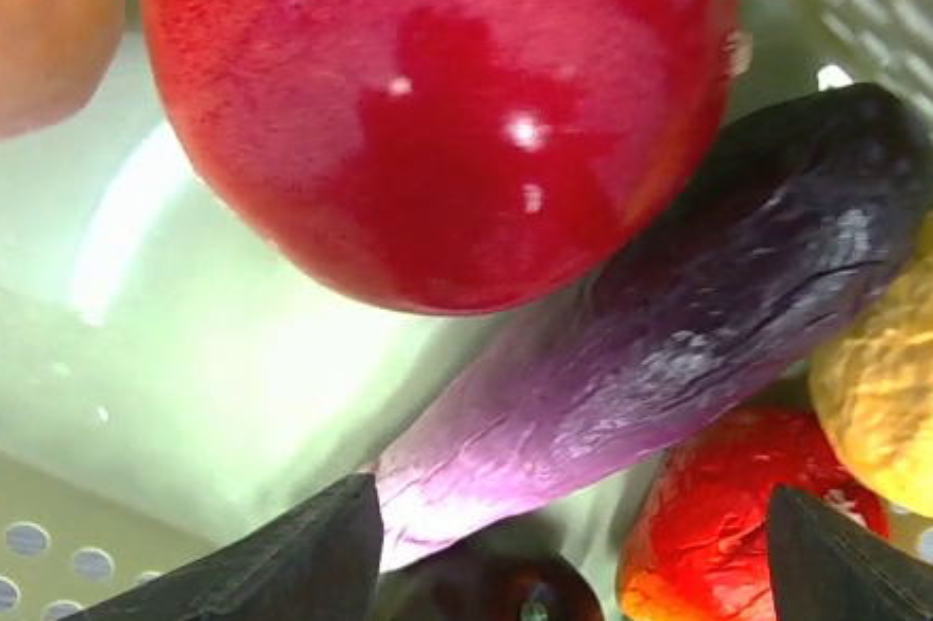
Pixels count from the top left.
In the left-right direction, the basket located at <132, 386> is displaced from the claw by 103 millimetres to the left.
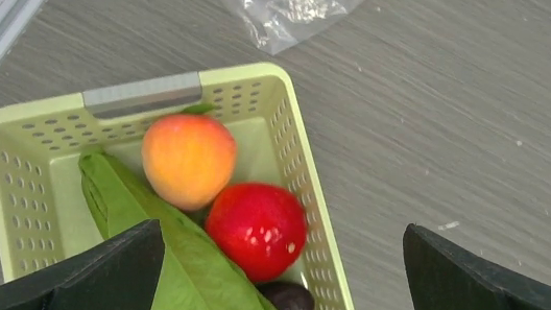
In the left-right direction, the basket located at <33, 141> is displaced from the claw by 185 millimetres to the left.
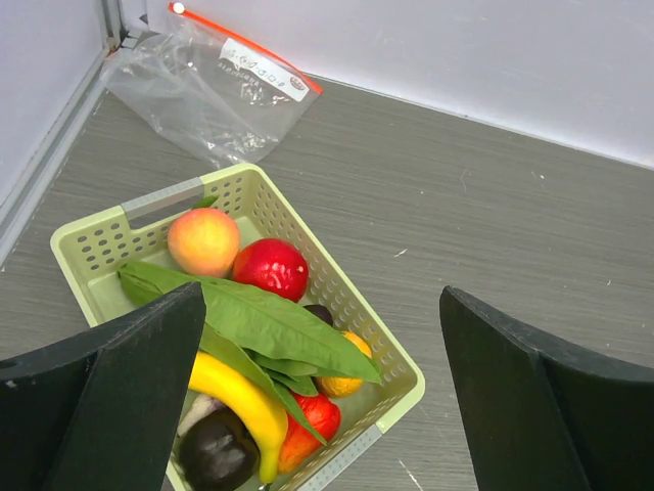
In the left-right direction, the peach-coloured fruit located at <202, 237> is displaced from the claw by 118 millimetres to the left.
